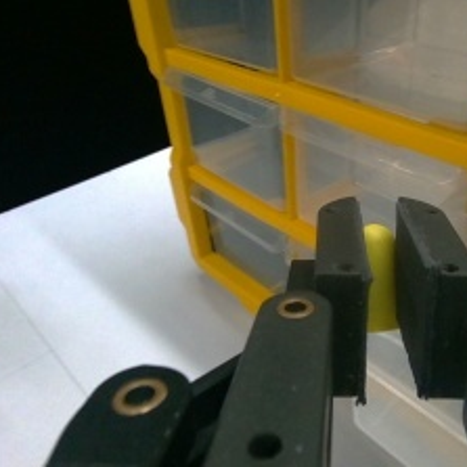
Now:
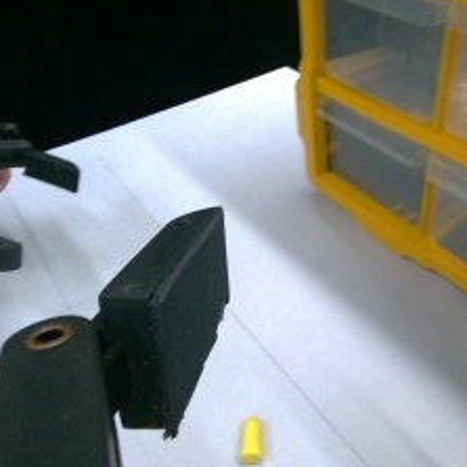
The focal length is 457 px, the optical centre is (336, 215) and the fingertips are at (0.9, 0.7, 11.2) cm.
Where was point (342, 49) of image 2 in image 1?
[210, 135]
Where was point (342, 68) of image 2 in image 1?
[212, 154]
